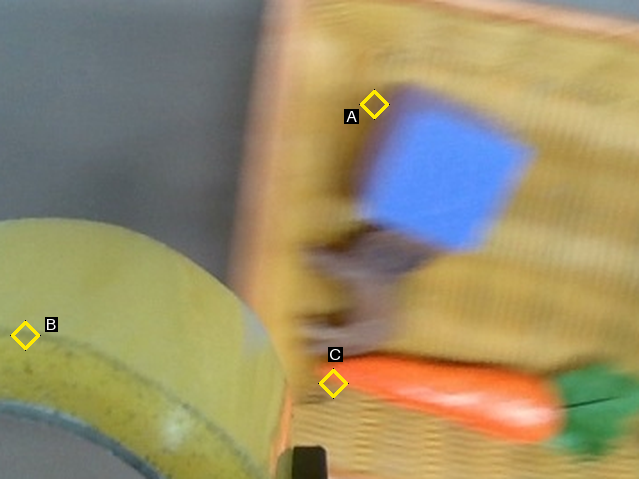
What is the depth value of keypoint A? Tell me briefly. Around 395 mm.
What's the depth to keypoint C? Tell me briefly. 450 mm.
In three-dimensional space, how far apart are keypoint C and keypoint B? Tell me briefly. Straight line: 356 mm.
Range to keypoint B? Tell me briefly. 107 mm.
